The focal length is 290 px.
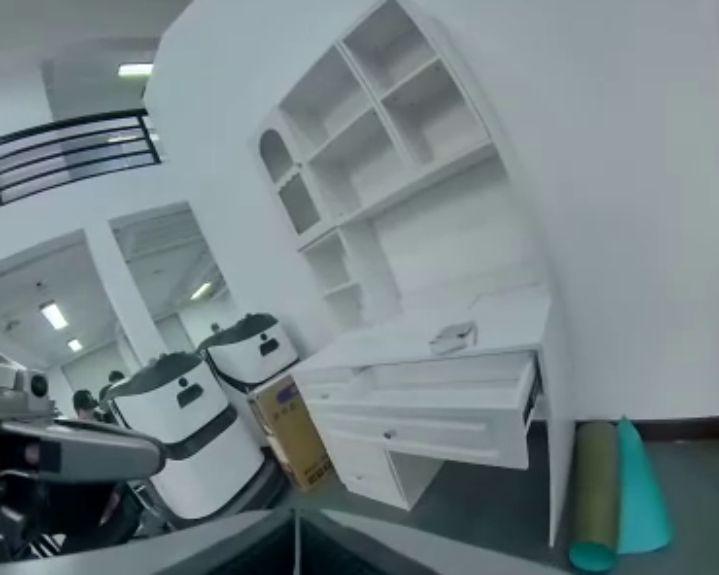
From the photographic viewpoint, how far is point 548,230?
3.316 feet

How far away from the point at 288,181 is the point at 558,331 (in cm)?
125.9

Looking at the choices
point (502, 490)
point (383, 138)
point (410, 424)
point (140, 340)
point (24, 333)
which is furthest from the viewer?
point (24, 333)

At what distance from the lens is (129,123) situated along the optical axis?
245.8 cm

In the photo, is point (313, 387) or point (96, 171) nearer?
point (313, 387)

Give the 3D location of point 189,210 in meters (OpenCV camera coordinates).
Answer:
(-1.688, -0.868, 2.748)

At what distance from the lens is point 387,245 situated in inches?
59.70

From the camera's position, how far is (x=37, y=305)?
2.391m

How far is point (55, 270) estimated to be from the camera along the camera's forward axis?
2.196m

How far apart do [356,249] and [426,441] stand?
0.948 m

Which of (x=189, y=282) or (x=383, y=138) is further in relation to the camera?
(x=189, y=282)

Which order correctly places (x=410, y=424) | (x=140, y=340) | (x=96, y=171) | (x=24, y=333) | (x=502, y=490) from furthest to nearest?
1. (x=24, y=333)
2. (x=96, y=171)
3. (x=140, y=340)
4. (x=502, y=490)
5. (x=410, y=424)

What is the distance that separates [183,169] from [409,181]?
90.86 inches

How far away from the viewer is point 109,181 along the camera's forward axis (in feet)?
6.694

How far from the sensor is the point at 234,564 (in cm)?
4.9

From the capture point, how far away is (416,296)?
148.7cm

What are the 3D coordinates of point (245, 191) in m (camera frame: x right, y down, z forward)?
(-0.772, -0.711, 2.009)

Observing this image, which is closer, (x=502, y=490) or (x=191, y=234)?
(x=502, y=490)

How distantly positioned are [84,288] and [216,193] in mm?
2699

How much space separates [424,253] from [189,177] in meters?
2.223

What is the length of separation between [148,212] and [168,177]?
1.354ft

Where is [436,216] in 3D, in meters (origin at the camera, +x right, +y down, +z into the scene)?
(0.335, -0.312, 1.329)

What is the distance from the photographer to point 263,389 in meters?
1.431
